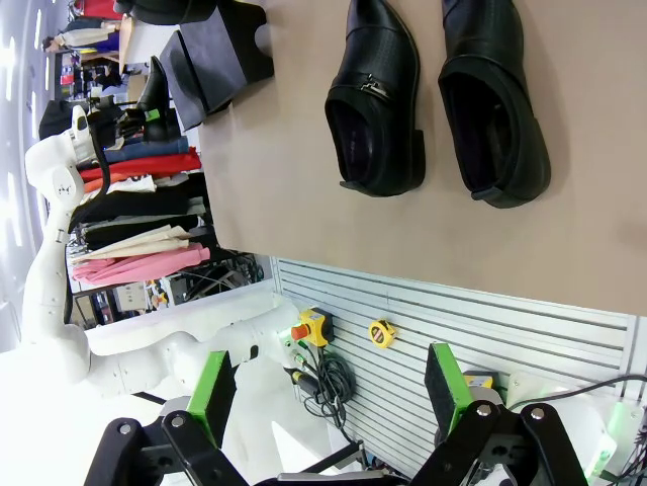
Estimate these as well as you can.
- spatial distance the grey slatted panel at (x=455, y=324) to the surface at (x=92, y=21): 4547 millimeters.
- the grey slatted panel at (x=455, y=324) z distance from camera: 617 millimeters.
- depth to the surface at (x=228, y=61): 632 millimeters.
